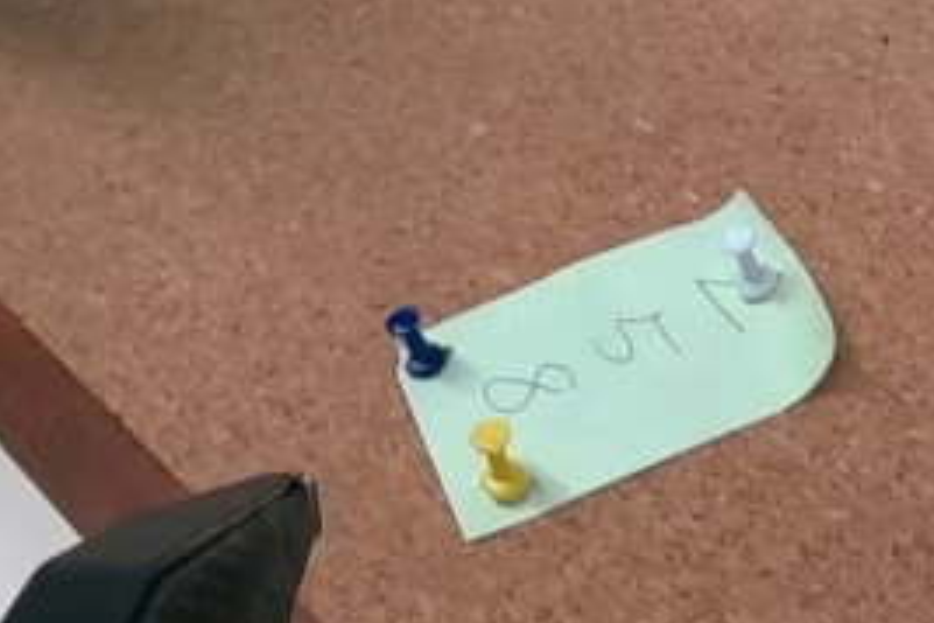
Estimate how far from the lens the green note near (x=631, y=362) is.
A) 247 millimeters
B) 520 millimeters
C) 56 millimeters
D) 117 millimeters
A
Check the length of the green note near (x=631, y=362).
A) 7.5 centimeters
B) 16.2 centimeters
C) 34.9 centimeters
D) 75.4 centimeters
A
